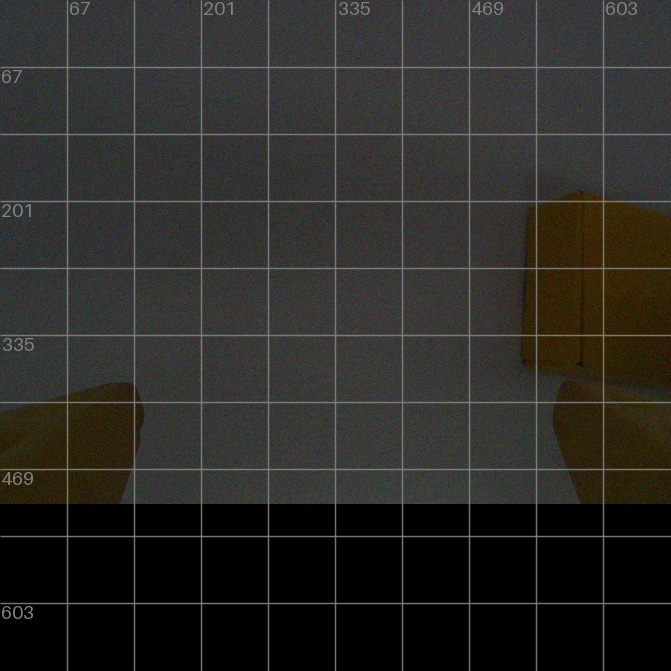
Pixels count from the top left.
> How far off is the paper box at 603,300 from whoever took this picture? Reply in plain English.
Somewhere near 22.4 cm.
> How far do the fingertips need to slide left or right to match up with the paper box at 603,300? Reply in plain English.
14.5 cm right or so.
